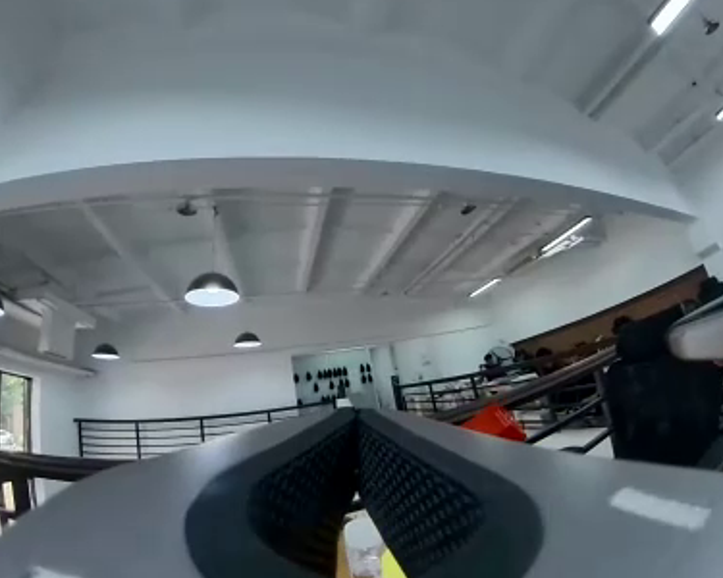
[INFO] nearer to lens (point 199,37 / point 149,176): point 149,176
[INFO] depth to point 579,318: 17.4 ft
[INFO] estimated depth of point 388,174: 4.7 ft
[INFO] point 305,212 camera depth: 13.3 ft
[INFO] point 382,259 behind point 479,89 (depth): 11.8 ft
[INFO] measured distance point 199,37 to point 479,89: 7.1 ft
